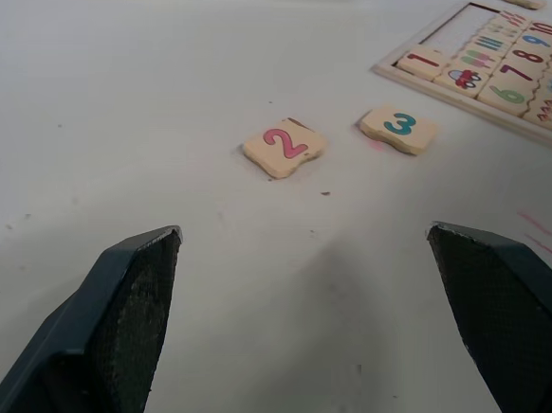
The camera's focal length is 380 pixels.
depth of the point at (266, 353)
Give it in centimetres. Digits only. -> 11.2
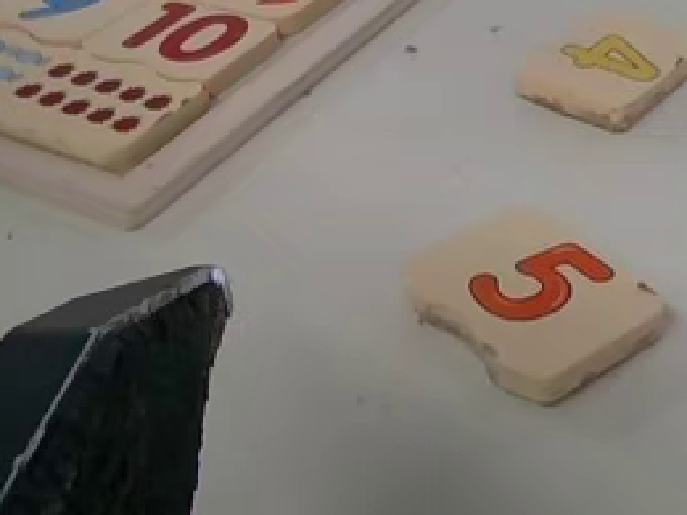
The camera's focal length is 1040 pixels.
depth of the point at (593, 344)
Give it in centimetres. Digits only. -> 14.6
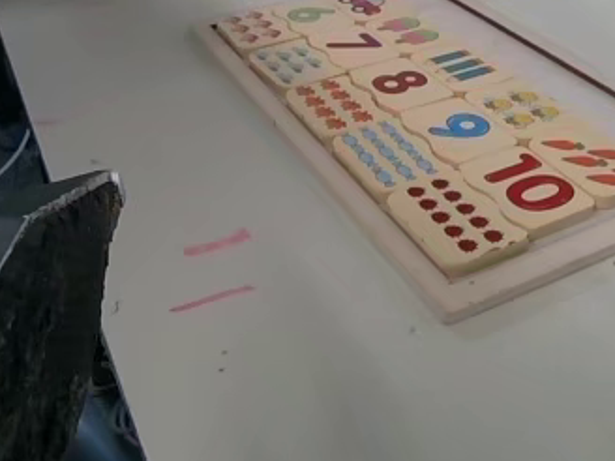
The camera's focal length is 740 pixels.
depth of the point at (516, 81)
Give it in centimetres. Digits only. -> 27.8
